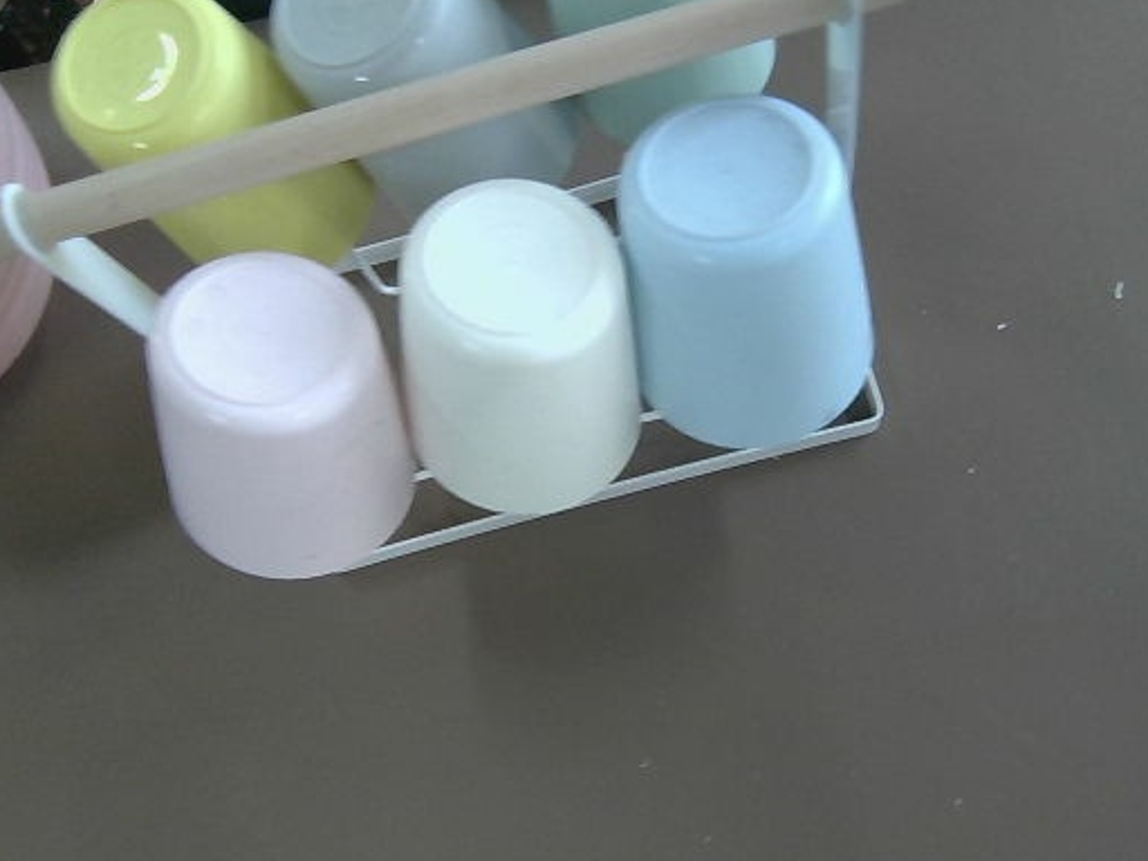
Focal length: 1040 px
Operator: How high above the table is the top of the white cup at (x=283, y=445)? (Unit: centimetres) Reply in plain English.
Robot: Measured up from the table, the highest point of the white cup at (x=283, y=445) is at 16.6cm.
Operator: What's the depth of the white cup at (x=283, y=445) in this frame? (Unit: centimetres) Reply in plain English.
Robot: Looking through the camera, the white cup at (x=283, y=445) is about 26.7cm away.
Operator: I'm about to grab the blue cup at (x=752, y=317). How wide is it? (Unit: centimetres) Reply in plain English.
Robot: The real-world width of the blue cup at (x=752, y=317) is close to 6.1cm.
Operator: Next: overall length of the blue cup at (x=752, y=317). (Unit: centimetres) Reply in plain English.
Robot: The estimated length of the blue cup at (x=752, y=317) is 10.1cm.
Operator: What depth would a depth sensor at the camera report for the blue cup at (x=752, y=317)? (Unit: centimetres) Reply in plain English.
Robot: From where the picture was taken, the blue cup at (x=752, y=317) is about 27.0cm away.
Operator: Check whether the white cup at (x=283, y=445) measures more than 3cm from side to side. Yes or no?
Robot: yes
